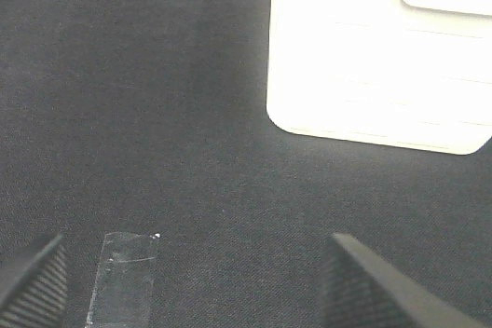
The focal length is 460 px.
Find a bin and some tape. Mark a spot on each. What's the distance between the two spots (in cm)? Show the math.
Bin: pixel (379, 52), depth ≈ 35.9 cm
Tape: pixel (120, 303), depth ≈ 35.4 cm
Gap in the image plane ≈ 27.5 cm
Depth gap = 35.9 − 35.4 = 0.5 cm
Total distance = √(gap in the image plane² + depth gap²) = √(27.5² + 0.5²) = 27.5 cm
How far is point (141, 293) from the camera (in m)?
0.360
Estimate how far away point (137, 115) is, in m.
0.475
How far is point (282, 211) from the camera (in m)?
0.410
